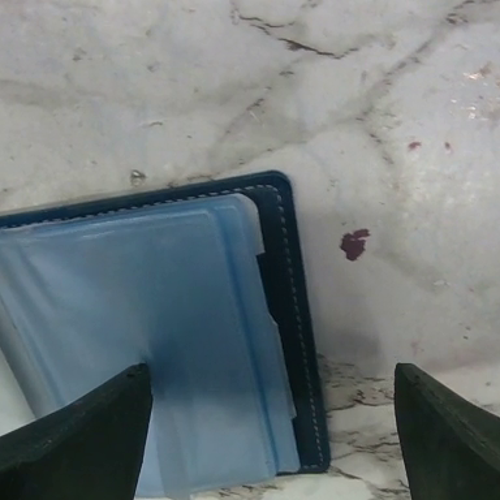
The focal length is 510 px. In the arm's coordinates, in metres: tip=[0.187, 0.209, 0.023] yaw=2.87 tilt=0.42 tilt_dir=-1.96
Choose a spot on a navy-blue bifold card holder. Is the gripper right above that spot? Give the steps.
Navy-blue bifold card holder: at (12, 313)
Spot straight below the gripper: (275, 364)
Error right in the picture ≈ -0.076 m
Error up in the picture ≈ 0.019 m
Picture right, in the arm's axes = (cos(yaw), sin(yaw)) = (cos(2.87), sin(2.87)) = (-0.963, 0.268)
Picture up, in the arm's axes = (-sin(yaw), cos(yaw)) = (-0.268, -0.963)
Move = error right × picture right + error up × picture up = -0.076 × (-0.963, 0.268) + 0.019 × (-0.268, -0.963) = (0.068, -0.039) m
Goal = tip + move = (0.187, 0.209) + (0.068, -0.039) = (0.255, 0.170) m
Distance to move = √(0.068² + (-0.039)²) = 0.078 m
Lined up (within 0.02 m)? 0.078 ≥ 0.02, so no
